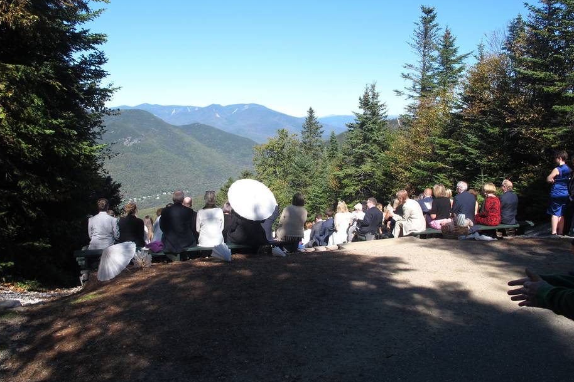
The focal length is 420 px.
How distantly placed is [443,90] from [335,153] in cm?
2338

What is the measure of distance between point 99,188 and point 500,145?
2434 centimetres

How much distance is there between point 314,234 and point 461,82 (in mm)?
28401

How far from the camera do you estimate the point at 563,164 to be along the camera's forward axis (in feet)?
31.6

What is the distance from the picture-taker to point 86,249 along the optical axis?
30.4 ft

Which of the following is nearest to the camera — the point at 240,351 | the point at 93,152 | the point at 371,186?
the point at 240,351

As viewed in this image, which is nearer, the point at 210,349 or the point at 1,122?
the point at 210,349

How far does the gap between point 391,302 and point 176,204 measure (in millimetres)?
4888

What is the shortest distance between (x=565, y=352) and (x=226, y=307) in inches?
147

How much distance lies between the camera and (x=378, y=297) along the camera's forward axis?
5.87 meters

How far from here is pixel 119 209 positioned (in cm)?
3327

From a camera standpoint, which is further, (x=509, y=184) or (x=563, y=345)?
(x=509, y=184)

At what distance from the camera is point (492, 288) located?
637 centimetres

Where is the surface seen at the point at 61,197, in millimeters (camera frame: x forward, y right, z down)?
(13227, -7092, 219)

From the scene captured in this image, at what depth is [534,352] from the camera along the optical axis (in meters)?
4.23

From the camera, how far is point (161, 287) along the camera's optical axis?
20.1ft

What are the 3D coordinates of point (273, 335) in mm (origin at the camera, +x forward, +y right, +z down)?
(4607, -148, 1576)

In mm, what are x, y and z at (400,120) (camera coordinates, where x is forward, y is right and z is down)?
(67126, 17863, -11172)

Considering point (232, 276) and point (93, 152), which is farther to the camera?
point (93, 152)

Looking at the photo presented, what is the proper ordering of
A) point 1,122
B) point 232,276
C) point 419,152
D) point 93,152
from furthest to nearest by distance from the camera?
point 419,152
point 93,152
point 1,122
point 232,276

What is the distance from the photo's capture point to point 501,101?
28.1m

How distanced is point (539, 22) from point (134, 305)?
31794mm

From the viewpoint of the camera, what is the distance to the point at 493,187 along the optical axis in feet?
34.8
